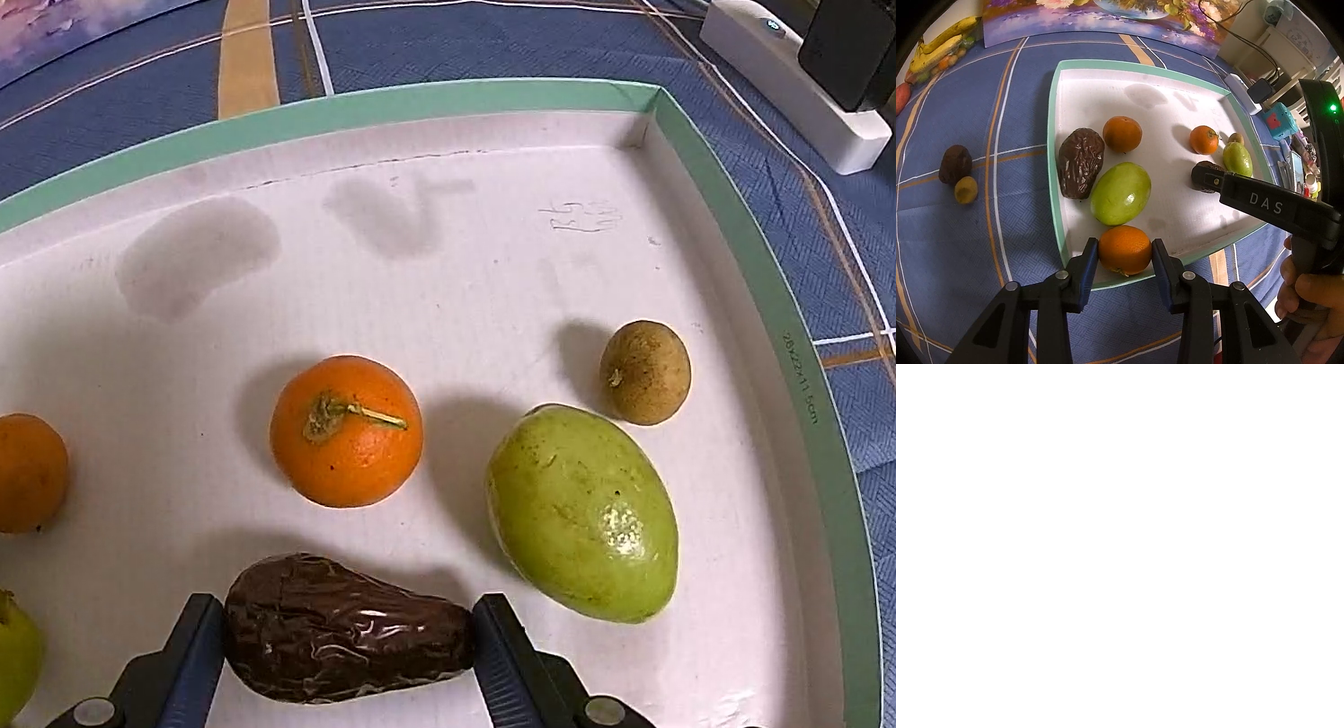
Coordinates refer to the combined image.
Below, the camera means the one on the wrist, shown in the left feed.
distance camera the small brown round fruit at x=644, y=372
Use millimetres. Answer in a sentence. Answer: The z-distance from the camera to the small brown round fruit at x=644, y=372 is 132mm.
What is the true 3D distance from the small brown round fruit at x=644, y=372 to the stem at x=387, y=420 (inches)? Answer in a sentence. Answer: The vector from the small brown round fruit at x=644, y=372 to the stem at x=387, y=420 has a length of 2.6in.
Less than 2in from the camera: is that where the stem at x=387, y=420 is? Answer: No
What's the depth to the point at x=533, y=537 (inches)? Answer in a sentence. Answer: The range from the camera to the point at x=533, y=537 is 4.2in.
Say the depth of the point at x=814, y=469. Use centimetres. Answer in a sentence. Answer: The range from the camera to the point at x=814, y=469 is 13.0cm.
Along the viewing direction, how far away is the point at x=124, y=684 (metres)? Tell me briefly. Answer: The camera is separated from the point at x=124, y=684 by 0.068m.
